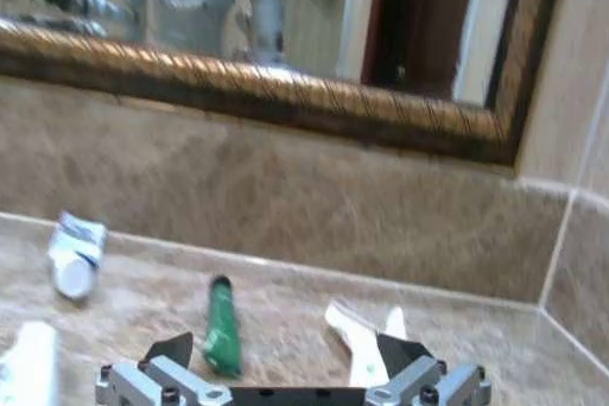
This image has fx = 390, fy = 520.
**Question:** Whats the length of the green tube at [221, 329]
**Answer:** 9.4 cm

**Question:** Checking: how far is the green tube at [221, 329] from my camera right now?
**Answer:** 32.9 cm

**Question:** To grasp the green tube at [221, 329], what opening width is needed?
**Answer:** 3.0 cm

